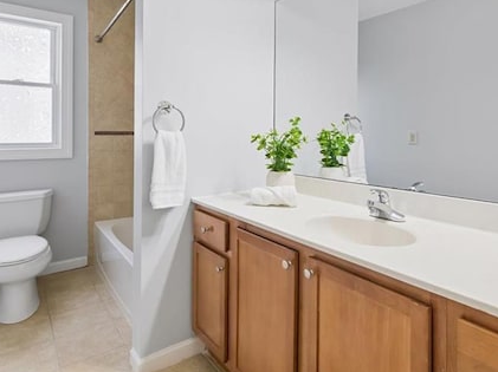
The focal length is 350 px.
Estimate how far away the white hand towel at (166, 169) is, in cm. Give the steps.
Opposite edges: (171, 130), (166, 208)
True span ≈ 37.6 cm
Span in pixels = √((171 − 166)² + (208 − 130)²) = 78 px
Depth = focal length × true span / span in pixels = 350 × 37.6 / 78 = 168.7 cm
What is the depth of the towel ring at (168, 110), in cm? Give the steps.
Opposite edges: (151, 117), (185, 117)
True span ≈ 16.6 cm
Span in pixels = 185 − 151 = 34 px
Depth = focal length × true span / span in pixels = 350 × 16.6 / 34 = 170.9 cm
